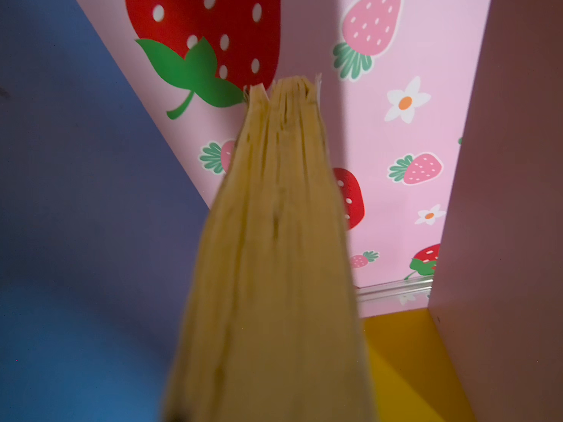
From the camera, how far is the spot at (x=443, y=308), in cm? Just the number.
35.1
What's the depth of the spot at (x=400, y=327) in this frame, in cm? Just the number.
41.5
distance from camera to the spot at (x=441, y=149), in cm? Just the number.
43.2
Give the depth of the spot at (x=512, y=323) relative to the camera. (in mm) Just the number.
208
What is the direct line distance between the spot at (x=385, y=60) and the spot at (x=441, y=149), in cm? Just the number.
19.0
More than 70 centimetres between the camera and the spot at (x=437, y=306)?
nope
